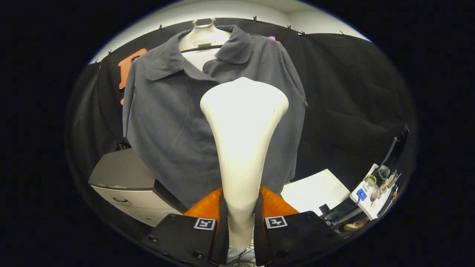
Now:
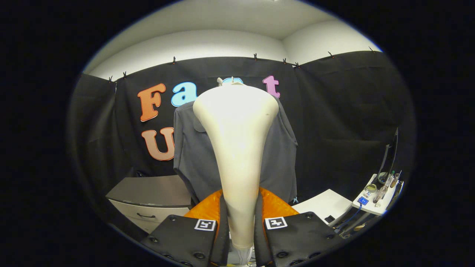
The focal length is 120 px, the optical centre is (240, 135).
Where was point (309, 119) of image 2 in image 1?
[313, 86]
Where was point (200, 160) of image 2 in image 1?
[153, 123]
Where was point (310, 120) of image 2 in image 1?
[313, 87]
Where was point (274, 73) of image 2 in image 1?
[275, 35]
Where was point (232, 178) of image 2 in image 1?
moved
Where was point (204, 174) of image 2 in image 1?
[160, 144]
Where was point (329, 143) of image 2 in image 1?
[334, 116]
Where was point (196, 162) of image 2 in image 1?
[147, 127]
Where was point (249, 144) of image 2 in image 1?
moved
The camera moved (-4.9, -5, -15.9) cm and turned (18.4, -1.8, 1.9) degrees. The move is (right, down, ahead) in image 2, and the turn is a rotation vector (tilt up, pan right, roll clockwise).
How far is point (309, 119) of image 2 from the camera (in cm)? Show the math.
Match in image 1: (313, 86)
Lens distortion: too large to triangulate
Depth by eye ≈ 118.1 cm
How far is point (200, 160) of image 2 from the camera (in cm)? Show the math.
Match in image 1: (153, 123)
Lens distortion: too large to triangulate
Depth by eye ≈ 36.4 cm
